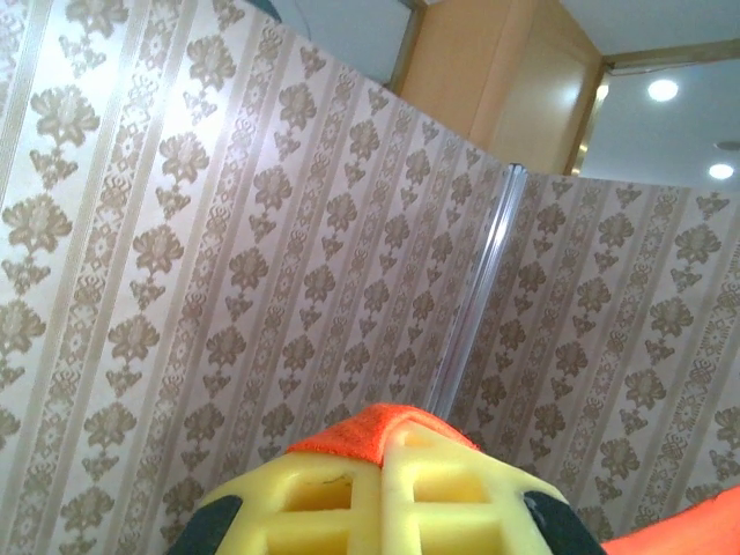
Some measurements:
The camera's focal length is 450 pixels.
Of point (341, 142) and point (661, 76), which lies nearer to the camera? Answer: Point (341, 142).
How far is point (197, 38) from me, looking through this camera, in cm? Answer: 59.4 cm.
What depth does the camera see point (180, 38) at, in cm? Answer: 58.3 cm.
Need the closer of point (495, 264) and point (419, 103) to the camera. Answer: Point (495, 264).
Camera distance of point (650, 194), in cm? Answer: 84.0 cm.
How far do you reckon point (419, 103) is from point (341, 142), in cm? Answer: 164.5 cm.
